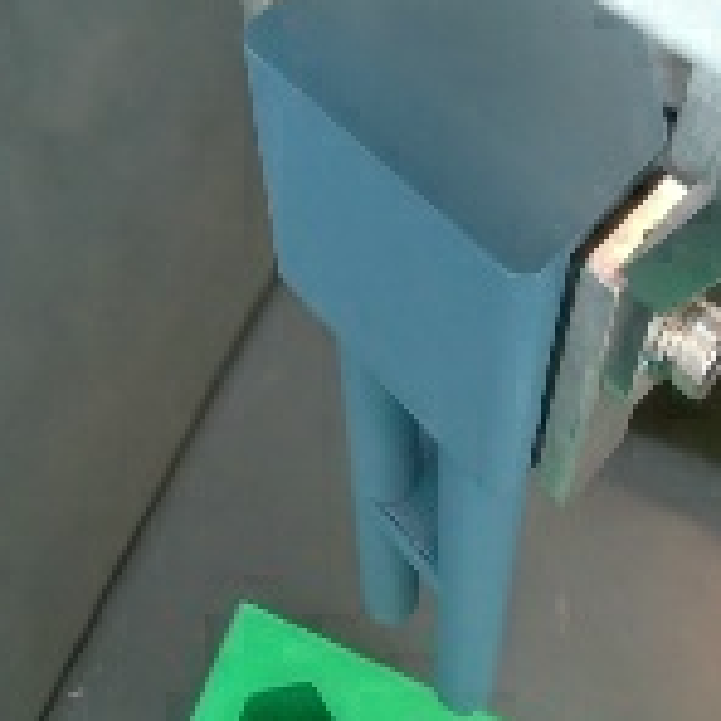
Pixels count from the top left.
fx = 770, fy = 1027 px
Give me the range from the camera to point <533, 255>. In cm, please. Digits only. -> 12.3
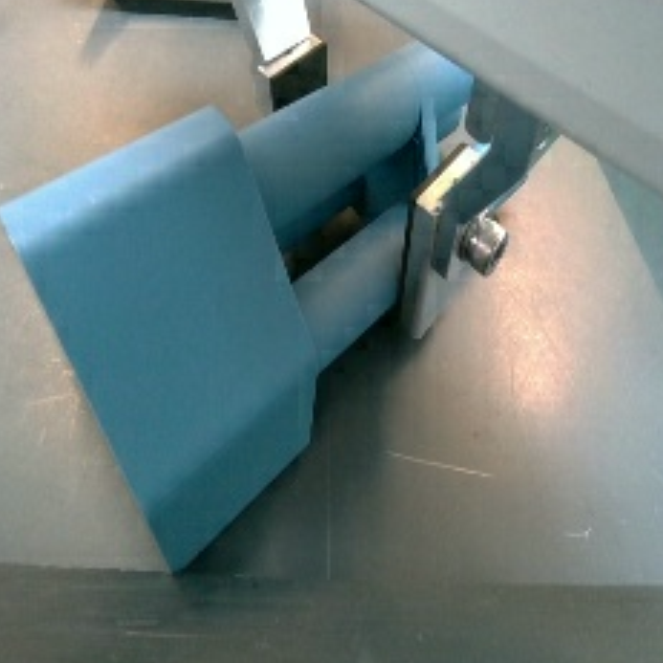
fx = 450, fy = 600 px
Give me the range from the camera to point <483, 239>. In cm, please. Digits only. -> 12.1
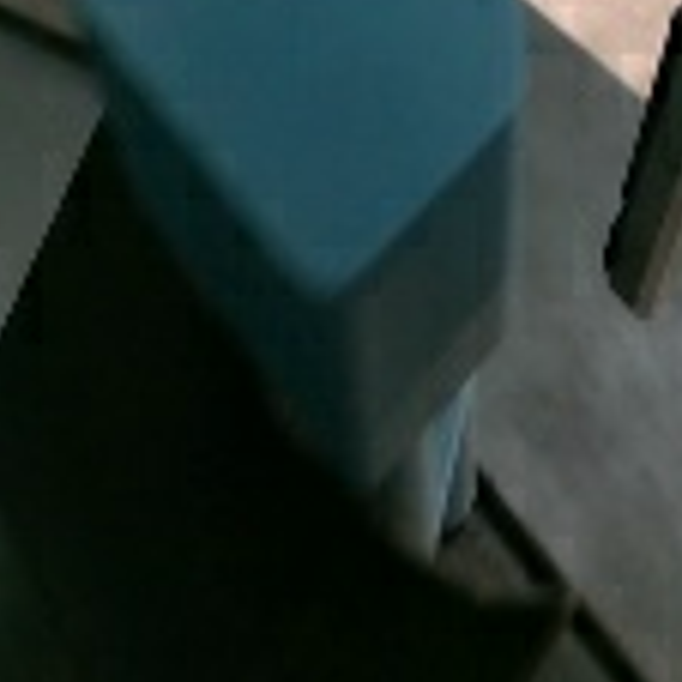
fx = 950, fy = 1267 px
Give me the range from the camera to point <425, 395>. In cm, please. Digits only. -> 13.7
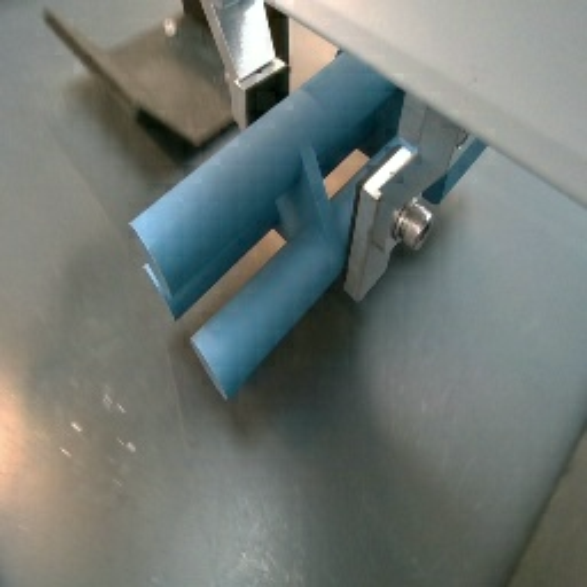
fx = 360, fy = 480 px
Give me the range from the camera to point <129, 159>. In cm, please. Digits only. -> 21.6
